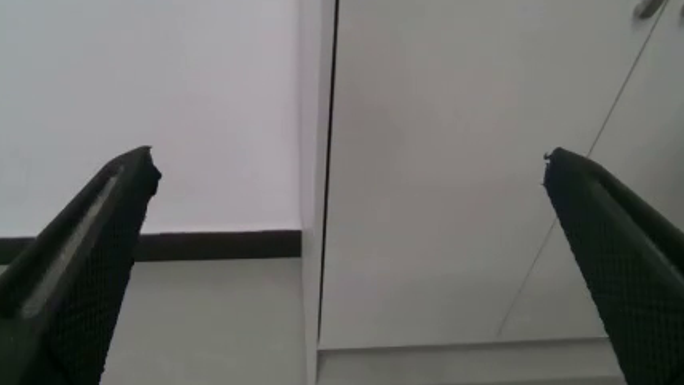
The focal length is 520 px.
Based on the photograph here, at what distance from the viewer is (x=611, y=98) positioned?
1.635 feet

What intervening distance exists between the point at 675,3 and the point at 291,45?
0.44 m

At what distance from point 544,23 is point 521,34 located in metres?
0.02

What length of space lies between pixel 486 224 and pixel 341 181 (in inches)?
7.40

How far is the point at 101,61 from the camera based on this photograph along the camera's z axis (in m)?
0.71

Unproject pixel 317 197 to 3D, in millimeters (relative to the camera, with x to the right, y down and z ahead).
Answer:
(-28, 5, 529)

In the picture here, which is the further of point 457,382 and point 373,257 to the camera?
point 457,382

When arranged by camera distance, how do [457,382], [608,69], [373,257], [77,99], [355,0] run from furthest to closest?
[457,382]
[77,99]
[373,257]
[608,69]
[355,0]

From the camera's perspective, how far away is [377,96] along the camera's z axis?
1.500ft

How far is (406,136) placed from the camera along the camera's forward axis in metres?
0.49

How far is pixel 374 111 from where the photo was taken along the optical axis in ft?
1.53

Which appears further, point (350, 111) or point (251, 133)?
point (251, 133)

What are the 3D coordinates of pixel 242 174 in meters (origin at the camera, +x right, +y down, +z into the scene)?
(-0.175, -0.030, 0.876)

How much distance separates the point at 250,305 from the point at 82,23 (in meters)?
0.55

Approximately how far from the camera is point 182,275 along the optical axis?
971mm

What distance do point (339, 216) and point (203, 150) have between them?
36.8 cm

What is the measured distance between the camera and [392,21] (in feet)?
1.35

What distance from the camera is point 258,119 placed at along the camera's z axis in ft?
2.64

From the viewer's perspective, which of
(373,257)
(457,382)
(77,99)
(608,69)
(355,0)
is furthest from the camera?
(457,382)

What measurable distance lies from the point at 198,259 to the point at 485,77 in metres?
0.71

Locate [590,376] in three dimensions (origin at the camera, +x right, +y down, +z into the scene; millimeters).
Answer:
(432, 323, 937)

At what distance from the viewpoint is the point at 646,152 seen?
55.2cm

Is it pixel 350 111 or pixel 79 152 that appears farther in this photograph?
pixel 79 152
